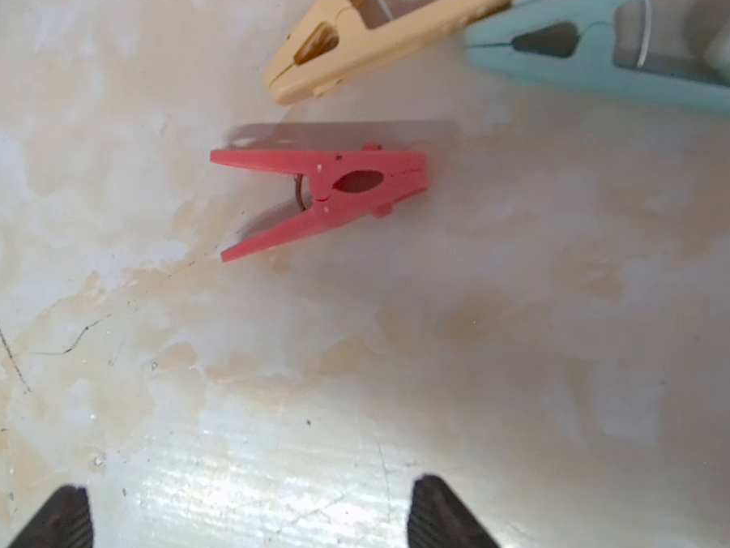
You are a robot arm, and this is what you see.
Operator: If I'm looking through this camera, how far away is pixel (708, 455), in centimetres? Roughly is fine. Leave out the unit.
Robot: 14
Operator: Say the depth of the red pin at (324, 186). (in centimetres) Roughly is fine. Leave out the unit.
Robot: 14
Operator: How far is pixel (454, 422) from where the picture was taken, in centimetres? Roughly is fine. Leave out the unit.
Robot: 15
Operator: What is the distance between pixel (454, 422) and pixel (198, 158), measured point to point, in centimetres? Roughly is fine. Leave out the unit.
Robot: 10
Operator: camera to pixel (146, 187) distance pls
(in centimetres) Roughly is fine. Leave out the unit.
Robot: 16
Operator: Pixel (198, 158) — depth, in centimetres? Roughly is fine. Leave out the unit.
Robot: 16
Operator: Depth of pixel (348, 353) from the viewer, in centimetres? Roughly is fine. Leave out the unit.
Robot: 15
